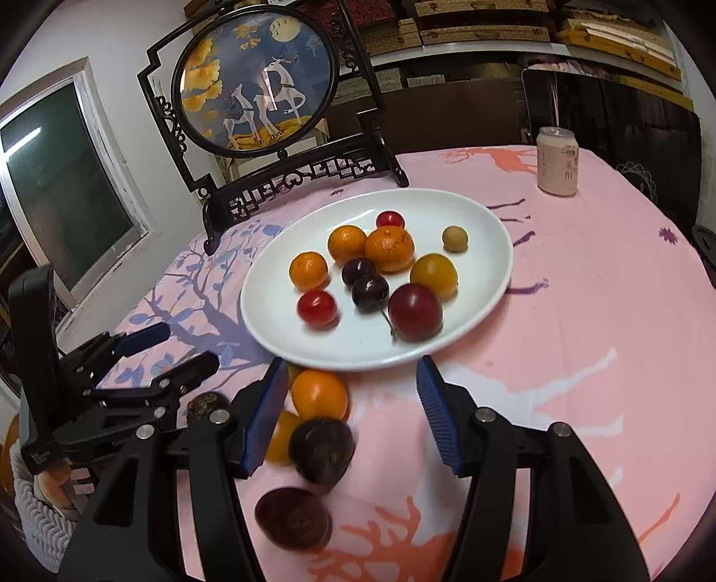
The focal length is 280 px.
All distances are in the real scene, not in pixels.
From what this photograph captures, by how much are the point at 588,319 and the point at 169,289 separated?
0.578 m

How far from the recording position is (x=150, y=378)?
253mm

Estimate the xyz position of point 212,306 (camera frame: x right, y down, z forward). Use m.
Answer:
(-0.181, 0.017, 0.321)

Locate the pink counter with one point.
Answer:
[604,278]

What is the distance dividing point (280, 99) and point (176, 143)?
0.714ft

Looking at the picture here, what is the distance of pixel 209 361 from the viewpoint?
0.550 ft

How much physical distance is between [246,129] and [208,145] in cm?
7.7

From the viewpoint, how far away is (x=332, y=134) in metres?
1.095

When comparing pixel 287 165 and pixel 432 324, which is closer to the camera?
pixel 432 324

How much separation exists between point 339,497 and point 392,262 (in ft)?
0.618

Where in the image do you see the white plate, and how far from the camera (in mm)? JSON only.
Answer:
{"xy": [488, 233], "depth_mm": 233}

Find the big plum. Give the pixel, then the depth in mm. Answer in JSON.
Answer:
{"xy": [415, 312], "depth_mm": 173}

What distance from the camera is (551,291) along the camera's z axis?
18.6cm

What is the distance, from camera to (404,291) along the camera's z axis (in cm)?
18.0

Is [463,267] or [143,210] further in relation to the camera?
[143,210]

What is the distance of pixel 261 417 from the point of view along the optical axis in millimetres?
83

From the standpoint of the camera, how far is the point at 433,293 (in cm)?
18.0

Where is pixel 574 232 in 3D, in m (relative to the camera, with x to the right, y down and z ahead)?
(0.240, -0.067, 0.225)

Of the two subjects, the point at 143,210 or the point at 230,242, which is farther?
the point at 143,210

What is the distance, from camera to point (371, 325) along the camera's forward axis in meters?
0.215

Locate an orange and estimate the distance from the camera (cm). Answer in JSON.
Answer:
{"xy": [319, 394], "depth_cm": 16.0}

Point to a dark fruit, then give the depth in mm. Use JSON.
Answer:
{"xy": [321, 450], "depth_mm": 130}
